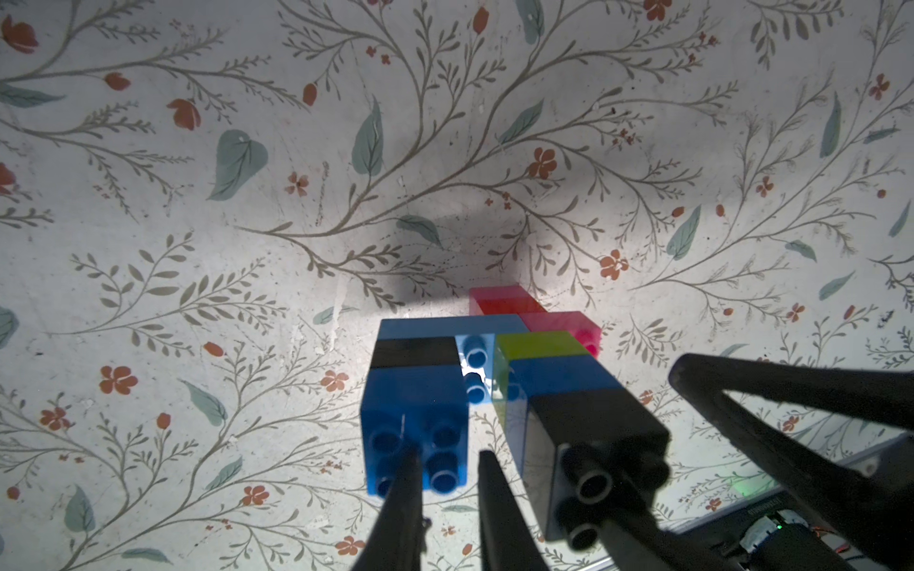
How much should the end effector move right or left, up or down, and forward or back to get to the dark blue brick near (416, 410)? -> 1.1 cm to the left; 1.9 cm up; 0.2 cm forward
